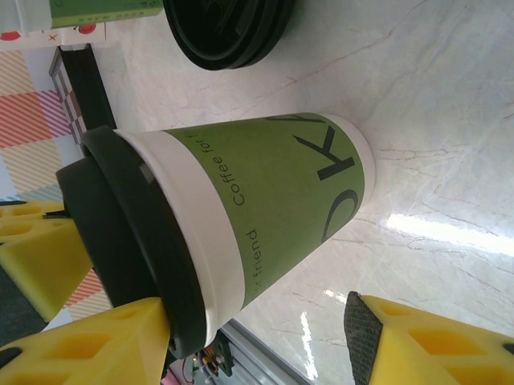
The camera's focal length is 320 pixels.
Q: What's the distance between the gripper's fingertips and the green paper cup at (x=273, y=192)? Roughly is fine.
A: 4 cm
